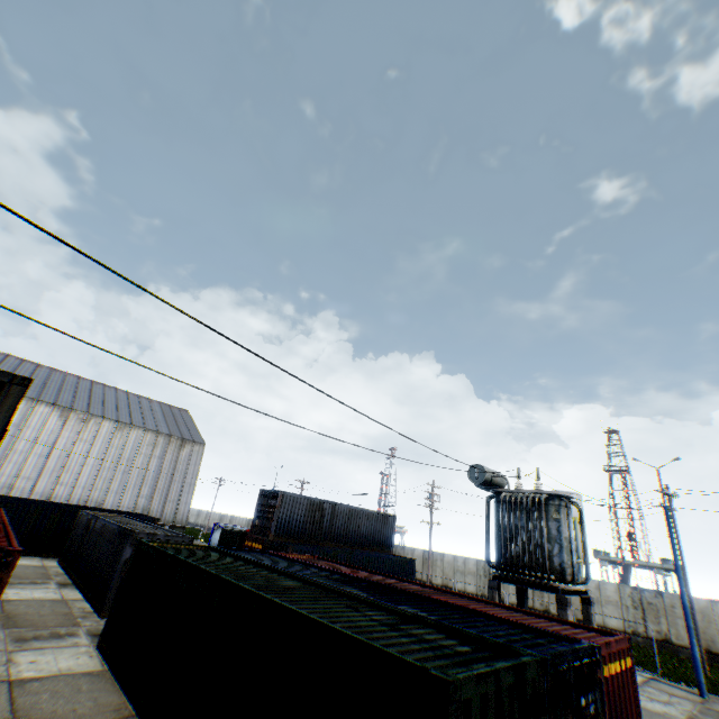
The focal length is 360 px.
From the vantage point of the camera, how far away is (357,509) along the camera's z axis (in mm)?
28438

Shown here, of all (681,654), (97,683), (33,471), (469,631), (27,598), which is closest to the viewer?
(469,631)

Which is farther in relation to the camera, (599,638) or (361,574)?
(361,574)

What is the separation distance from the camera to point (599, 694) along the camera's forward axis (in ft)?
21.8

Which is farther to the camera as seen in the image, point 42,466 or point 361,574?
point 42,466

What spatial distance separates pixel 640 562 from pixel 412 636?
9390cm

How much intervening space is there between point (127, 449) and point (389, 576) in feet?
121

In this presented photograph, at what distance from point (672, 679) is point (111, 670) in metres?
25.1

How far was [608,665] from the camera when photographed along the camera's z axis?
7.29 m

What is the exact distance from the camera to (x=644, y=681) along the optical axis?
1652 cm

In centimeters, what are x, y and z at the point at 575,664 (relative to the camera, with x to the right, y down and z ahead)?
(375, 529, 624)

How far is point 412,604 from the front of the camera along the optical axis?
8820 millimetres

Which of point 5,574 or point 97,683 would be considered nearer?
point 5,574

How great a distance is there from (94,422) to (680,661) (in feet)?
168

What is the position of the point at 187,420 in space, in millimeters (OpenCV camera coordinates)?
(-24524, 8707, 51125)

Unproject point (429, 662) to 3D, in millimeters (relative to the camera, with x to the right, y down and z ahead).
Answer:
(928, 4000, 4750)

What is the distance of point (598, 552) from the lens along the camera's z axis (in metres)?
79.2

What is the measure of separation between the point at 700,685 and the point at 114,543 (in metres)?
26.7

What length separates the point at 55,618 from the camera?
12.8 m

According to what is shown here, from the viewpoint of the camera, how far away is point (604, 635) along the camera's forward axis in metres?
8.80

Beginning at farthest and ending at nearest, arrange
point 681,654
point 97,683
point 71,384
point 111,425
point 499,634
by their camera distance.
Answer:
point 71,384 > point 111,425 > point 681,654 > point 97,683 > point 499,634

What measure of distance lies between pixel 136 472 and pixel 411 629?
137 feet

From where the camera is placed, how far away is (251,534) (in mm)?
24406
